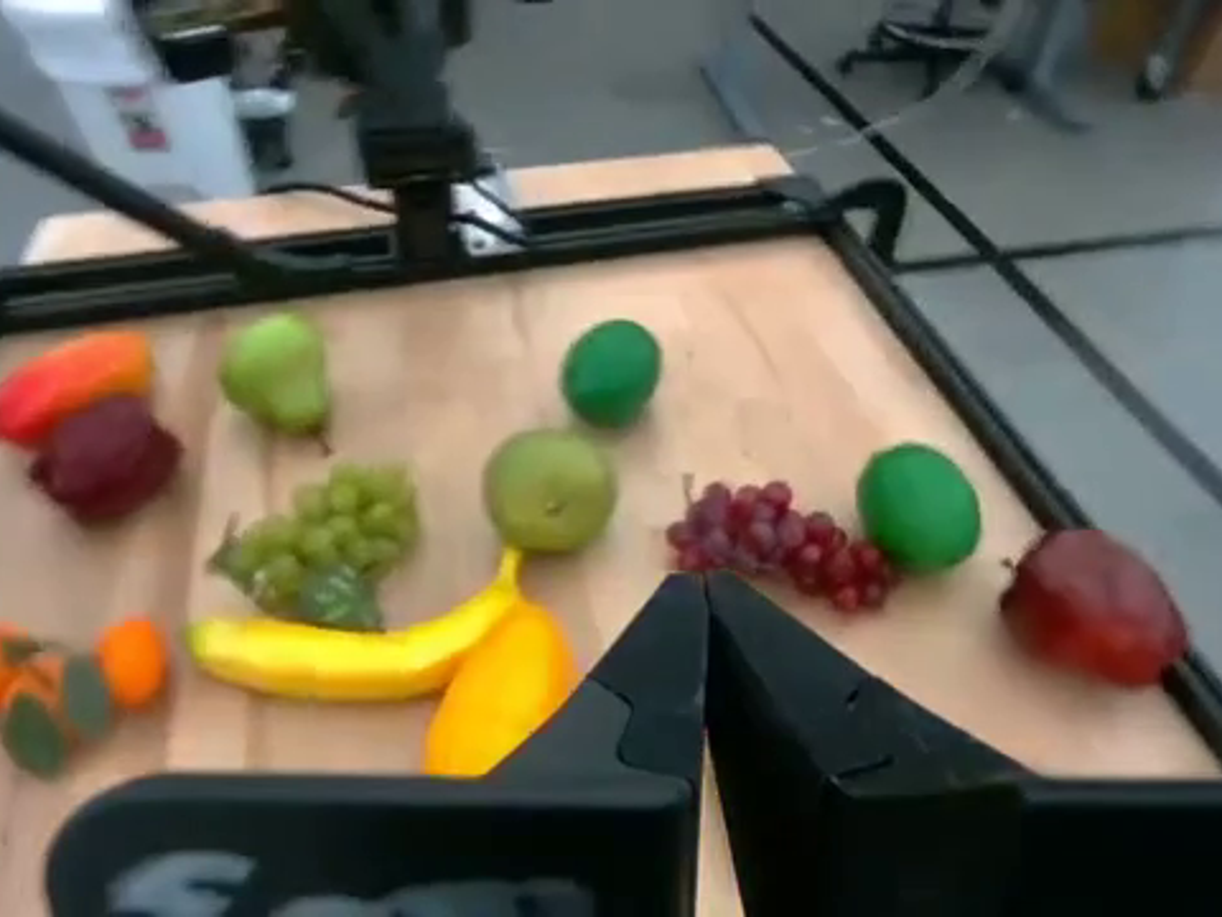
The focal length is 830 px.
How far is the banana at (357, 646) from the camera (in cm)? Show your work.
Actual size: about 15.8 cm
Endpoints: (219, 679), (509, 611)
Size in the image = sqrt((509 - 219)^2 + (679 - 611)^2) = 298 px
Distance = focal length * actual size / size in the image = 830 * 15.8 / 298 = 44.0 cm
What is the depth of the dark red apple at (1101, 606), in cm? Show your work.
Actual size: about 7.0 cm
Endpoints: (1064, 666), (1134, 554)
Size in the image = sqrt((1134 - 1064)^2 + (666 - 554)^2) = 132 px
Distance = focal length * actual size / size in the image = 830 * 7.0 / 132 = 44.0 cm
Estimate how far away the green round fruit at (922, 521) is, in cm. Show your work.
Actual size: about 7.7 cm
Endpoints: (898, 446), (939, 570)
Size in the image = sqrt((939 - 898)^2 + (570 - 446)^2) = 131 px
Distance = focal length * actual size / size in the image = 830 * 7.7 / 131 = 48.8 cm
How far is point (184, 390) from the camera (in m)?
0.61
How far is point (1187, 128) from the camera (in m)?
2.85
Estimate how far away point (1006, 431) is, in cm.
57.5
